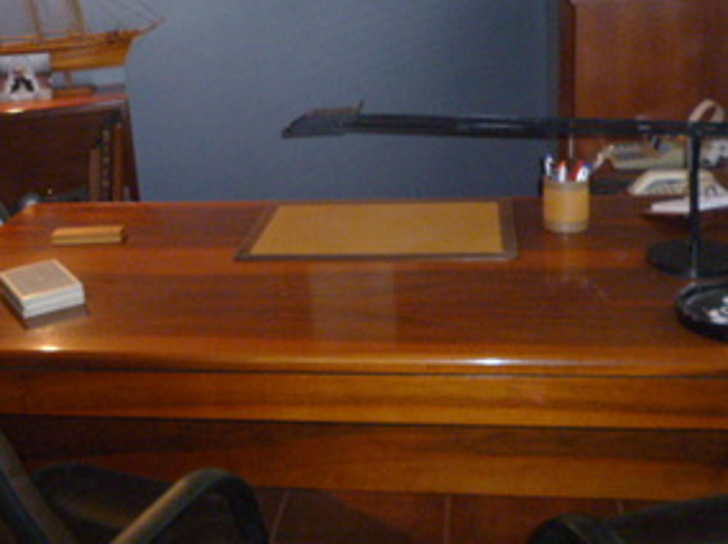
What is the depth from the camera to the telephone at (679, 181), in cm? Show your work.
Edge pixels: (627, 188), (723, 188)
Actual size across the view ≈ 24.2 cm
Size in pixels = 723 − 627 = 96 px
Focal length ≈ 950 px
Distance from the camera = focal length × actual size ÷ size in pixels = 950 × 24.2 ÷ 96 = 239.5 cm
